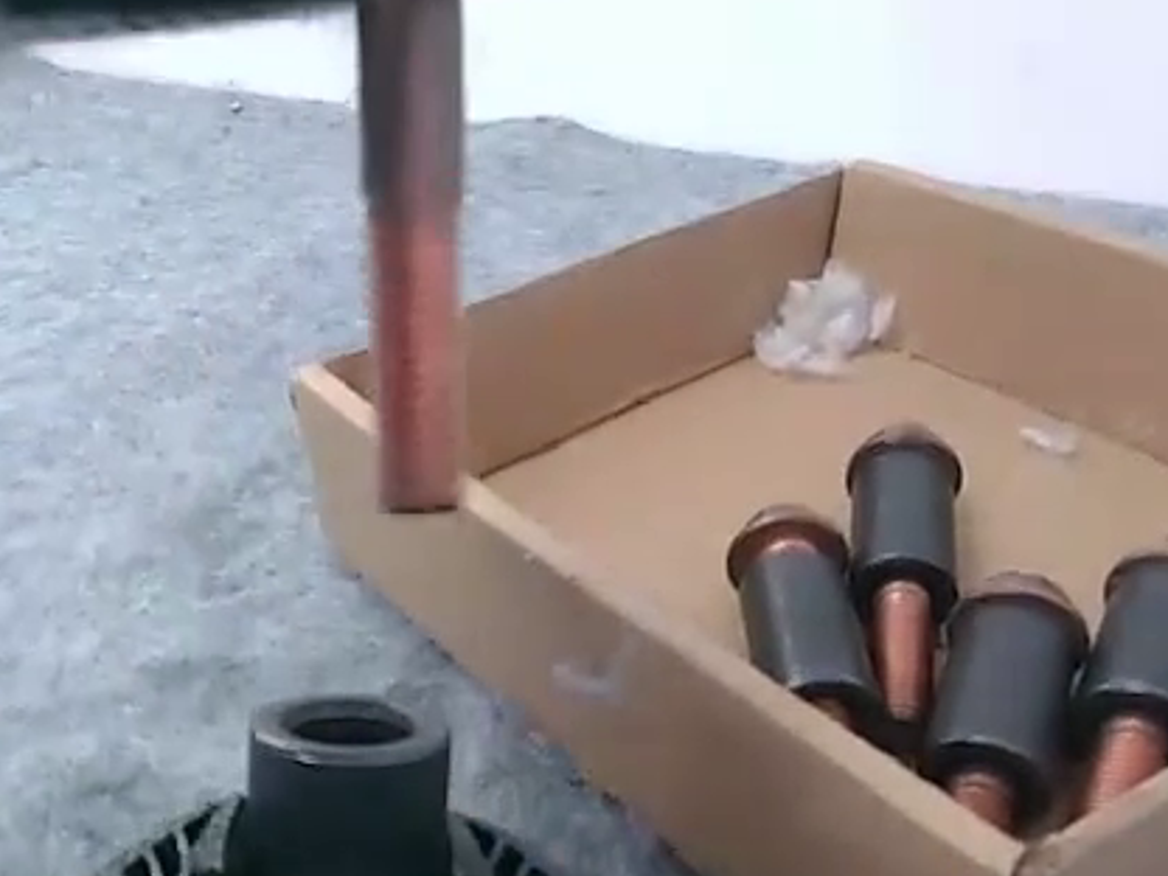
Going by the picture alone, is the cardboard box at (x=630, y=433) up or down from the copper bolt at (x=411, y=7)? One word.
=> down
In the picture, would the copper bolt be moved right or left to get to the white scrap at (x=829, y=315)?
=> right
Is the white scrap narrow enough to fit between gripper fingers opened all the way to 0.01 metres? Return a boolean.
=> false
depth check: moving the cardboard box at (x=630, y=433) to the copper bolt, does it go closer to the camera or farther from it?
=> closer
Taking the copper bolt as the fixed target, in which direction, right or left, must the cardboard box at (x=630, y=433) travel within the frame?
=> left
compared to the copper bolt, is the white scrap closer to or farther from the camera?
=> farther
